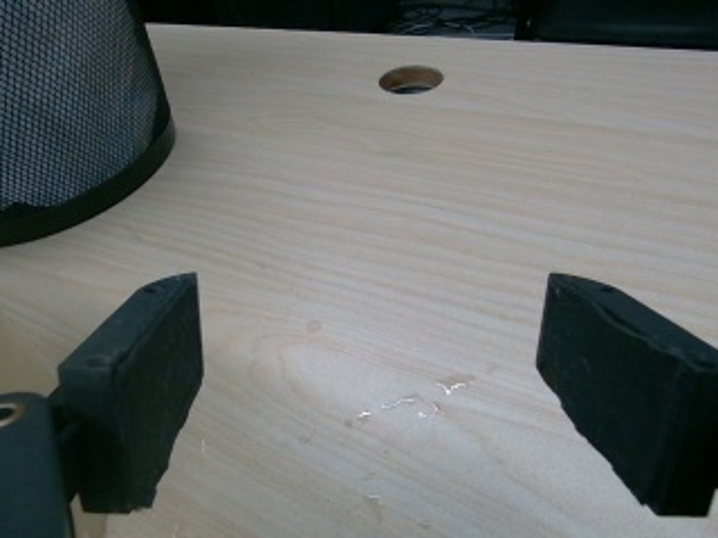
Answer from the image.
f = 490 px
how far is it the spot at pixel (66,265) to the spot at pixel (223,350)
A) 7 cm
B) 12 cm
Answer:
B
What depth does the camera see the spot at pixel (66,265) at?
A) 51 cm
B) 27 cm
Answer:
B
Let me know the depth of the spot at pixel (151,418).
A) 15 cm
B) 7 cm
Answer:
B
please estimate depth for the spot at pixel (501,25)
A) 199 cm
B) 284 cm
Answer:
A
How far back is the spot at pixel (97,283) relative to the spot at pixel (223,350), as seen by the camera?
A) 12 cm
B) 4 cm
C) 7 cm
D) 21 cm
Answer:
B
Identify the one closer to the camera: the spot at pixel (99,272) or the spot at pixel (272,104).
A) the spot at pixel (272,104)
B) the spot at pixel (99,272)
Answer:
B
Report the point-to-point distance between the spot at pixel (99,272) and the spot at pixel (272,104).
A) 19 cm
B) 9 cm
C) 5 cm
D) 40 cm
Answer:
A
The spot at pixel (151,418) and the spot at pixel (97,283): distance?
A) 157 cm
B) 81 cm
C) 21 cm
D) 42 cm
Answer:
C
